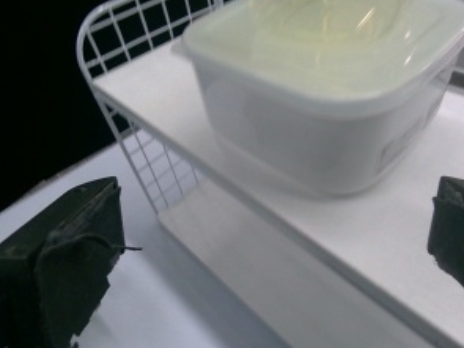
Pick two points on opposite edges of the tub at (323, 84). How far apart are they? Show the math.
Physical span ≈ 12.3 cm
Edge pixels: (200, 89), (444, 89)
Apparent span = 444 - 200 = 244 px
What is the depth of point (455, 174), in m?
0.174
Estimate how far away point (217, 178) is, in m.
0.202
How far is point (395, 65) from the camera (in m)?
0.140
